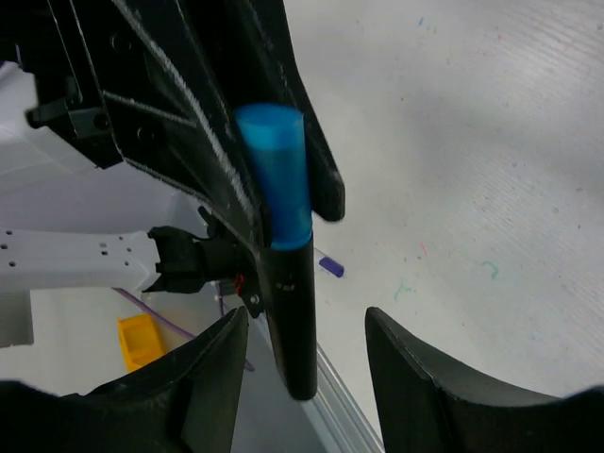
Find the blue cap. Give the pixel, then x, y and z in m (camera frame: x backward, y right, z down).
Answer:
[276,175], at (-0.090, -0.008, -0.014)

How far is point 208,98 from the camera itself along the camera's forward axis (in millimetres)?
91

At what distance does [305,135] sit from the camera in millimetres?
96

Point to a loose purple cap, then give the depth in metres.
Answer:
(330, 267), 0.420 metres

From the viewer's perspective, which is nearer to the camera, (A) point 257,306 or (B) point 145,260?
(B) point 145,260

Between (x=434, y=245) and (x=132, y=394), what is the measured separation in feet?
0.961

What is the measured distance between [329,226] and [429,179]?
0.139 metres

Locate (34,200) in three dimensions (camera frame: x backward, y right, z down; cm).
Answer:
(-65.7, -49.3, -5.7)

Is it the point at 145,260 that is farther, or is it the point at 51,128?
the point at 145,260

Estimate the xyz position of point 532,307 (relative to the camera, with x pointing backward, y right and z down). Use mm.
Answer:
(-266, 161, 54)

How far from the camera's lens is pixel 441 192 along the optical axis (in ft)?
1.034

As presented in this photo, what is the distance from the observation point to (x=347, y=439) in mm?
428

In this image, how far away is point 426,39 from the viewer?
0.313m

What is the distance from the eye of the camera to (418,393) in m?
0.082

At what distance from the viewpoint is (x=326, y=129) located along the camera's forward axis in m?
0.420

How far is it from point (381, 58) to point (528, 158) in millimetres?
169

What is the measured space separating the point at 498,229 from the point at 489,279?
0.040 metres

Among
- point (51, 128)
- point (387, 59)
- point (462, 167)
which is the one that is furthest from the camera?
point (387, 59)

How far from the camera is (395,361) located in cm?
9.9
